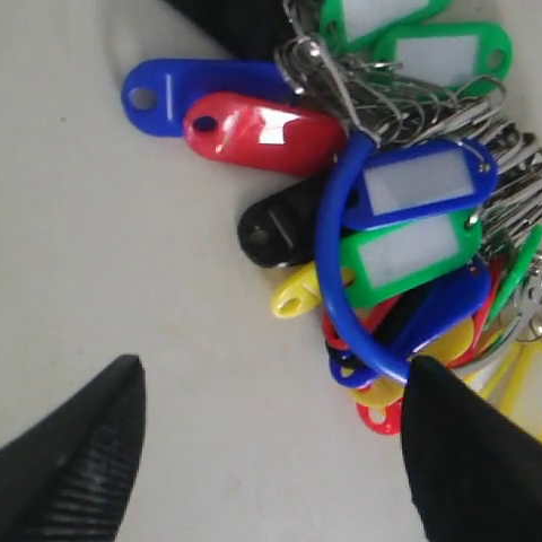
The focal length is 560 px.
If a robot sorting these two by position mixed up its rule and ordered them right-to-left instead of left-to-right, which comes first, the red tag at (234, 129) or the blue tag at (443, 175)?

The blue tag

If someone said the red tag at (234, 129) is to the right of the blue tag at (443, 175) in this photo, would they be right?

No

